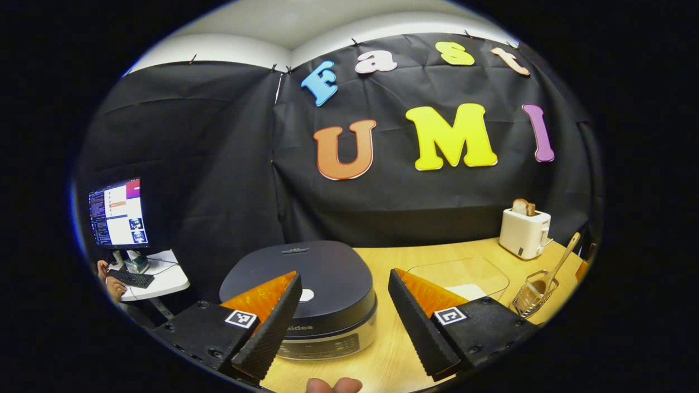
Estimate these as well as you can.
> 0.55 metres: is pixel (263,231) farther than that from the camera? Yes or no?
Yes
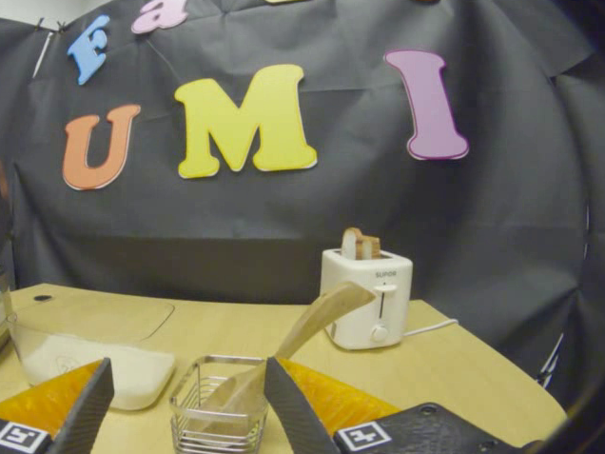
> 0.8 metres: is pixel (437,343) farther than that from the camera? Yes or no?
No
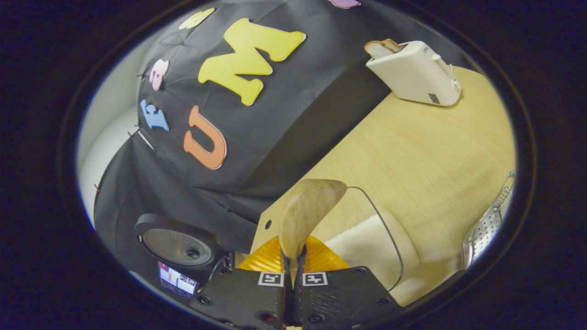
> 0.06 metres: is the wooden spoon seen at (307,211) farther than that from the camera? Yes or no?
Yes
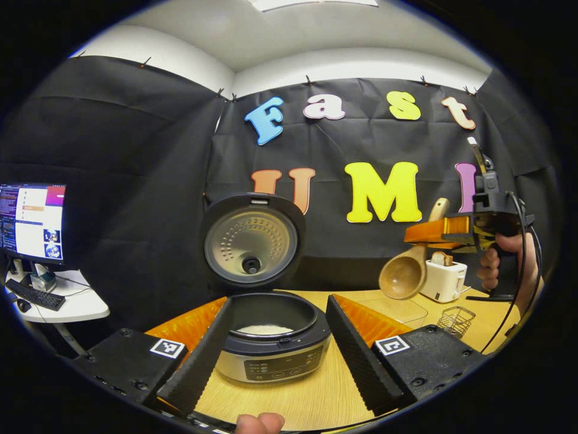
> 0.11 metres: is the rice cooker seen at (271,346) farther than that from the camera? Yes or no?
Yes
